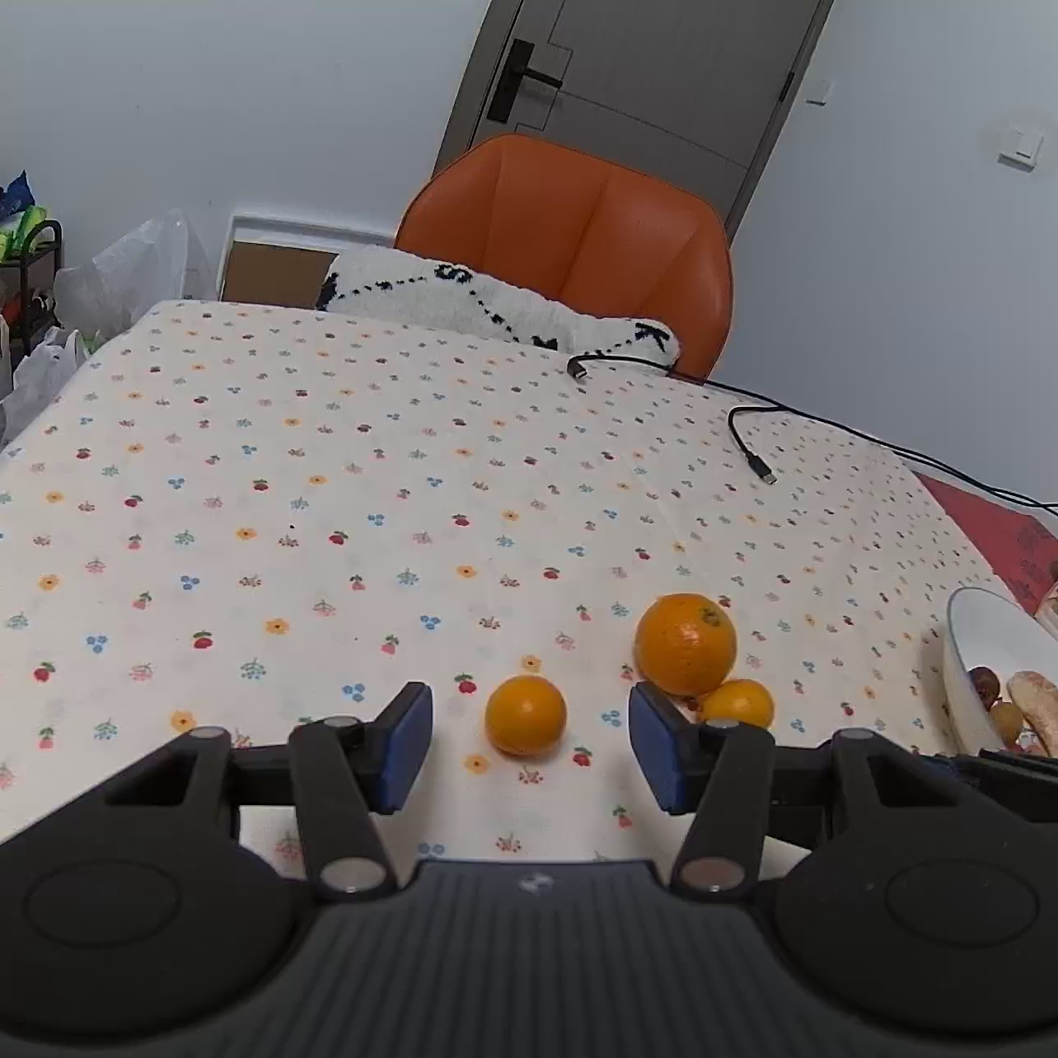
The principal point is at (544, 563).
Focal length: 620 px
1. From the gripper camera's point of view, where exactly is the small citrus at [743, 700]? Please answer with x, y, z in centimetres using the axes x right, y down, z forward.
[7.5, 5.4, 20.7]
